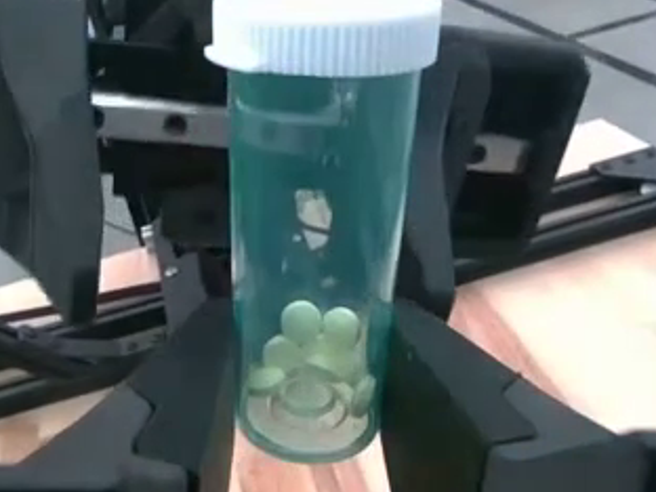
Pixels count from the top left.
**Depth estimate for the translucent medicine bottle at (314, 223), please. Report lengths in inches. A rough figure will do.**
Its depth is about 3 inches.

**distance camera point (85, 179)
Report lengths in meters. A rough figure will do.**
I'd estimate 0.11 meters.

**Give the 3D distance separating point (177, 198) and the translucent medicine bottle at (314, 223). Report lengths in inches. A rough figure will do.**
I get 5 inches.

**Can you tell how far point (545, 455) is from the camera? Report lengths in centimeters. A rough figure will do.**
Estimated at 6 centimeters.

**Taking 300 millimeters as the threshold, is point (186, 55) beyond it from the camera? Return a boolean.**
False

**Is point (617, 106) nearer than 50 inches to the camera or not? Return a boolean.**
False

